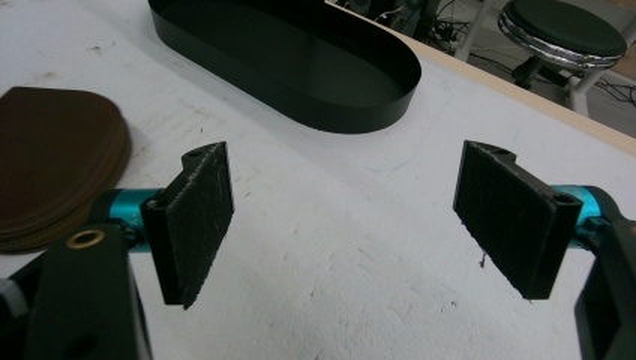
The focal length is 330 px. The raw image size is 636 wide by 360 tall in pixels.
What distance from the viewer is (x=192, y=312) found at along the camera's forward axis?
17.1 centimetres

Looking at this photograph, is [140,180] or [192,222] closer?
[192,222]

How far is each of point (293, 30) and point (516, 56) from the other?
1950 millimetres

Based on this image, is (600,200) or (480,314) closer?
(600,200)

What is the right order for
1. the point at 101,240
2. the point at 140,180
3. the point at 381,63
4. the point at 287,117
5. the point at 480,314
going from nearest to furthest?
the point at 101,240 → the point at 480,314 → the point at 140,180 → the point at 287,117 → the point at 381,63

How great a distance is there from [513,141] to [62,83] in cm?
40.1

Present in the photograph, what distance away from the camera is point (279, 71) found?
0.324 metres

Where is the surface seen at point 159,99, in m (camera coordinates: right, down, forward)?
(-0.132, -0.067, 0.272)

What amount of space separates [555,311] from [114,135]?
0.995 ft

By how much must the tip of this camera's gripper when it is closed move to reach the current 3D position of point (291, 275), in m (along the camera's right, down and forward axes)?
(-0.024, 0.050, 0.079)

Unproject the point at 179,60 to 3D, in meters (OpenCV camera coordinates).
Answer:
(-0.132, -0.114, 0.311)

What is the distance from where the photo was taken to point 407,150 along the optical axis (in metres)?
0.276

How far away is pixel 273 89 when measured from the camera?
270mm

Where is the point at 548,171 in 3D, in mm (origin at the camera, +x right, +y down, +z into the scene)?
(203, -7, 284)

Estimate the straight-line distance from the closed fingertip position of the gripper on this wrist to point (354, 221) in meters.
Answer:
0.113

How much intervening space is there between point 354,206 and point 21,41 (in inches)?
13.23

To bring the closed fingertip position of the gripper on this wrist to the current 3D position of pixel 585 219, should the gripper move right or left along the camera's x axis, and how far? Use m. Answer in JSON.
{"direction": "right", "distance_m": 0.056}

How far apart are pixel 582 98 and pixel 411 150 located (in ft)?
5.889

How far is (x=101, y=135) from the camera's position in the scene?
210 mm

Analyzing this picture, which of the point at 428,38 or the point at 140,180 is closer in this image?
the point at 140,180

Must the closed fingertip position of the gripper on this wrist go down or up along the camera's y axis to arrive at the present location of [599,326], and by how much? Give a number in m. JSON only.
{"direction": "down", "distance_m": 0.022}

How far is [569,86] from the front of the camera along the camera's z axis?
5.444ft

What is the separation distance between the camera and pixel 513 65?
1.834 metres

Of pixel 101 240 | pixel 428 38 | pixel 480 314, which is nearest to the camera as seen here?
pixel 101 240

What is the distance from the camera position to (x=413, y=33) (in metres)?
1.646

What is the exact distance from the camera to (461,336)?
7.19 inches

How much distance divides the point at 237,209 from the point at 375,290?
3.98 inches
